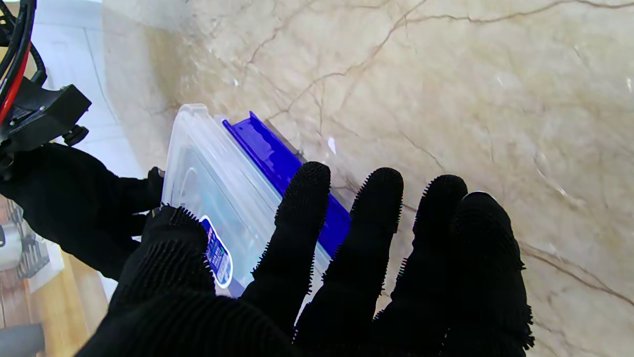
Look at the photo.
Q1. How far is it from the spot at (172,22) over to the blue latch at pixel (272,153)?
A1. 0.313 meters.

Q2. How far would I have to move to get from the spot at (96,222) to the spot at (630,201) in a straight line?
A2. 0.334 meters.

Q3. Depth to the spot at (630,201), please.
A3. 0.109 meters.

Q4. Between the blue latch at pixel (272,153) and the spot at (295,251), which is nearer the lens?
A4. The spot at (295,251).

